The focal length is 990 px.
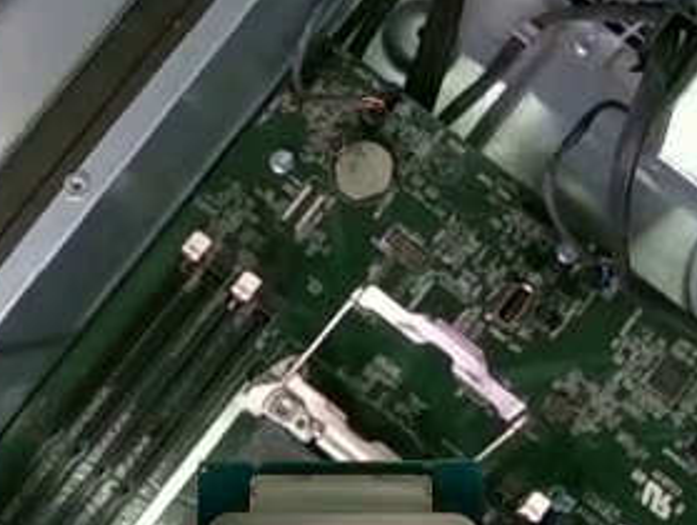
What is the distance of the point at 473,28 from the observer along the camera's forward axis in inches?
14.05

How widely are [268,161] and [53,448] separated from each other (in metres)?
0.120

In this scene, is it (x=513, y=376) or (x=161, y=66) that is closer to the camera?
(x=161, y=66)

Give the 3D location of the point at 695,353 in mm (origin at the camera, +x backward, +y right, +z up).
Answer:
(-339, 115, -30)

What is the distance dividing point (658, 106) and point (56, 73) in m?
0.212

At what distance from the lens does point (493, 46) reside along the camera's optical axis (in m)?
0.356

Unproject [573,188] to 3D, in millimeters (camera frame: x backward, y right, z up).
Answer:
(-350, 78, 26)

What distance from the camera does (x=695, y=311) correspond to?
35.2 cm

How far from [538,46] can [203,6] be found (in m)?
0.195

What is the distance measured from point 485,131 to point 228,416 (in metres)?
0.134

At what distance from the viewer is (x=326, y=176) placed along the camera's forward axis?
33.5 cm

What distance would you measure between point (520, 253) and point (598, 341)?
0.039m

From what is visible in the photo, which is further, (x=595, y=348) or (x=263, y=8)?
(x=595, y=348)

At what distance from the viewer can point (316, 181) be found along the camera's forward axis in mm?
335

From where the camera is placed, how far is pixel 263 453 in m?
0.329

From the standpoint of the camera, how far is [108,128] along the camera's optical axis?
0.185m

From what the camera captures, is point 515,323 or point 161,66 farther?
point 515,323

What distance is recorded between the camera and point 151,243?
0.327 meters

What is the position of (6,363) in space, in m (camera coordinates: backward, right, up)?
(-0.271, -0.095, -0.028)

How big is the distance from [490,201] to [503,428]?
0.076 meters

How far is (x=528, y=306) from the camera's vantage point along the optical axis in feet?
1.092
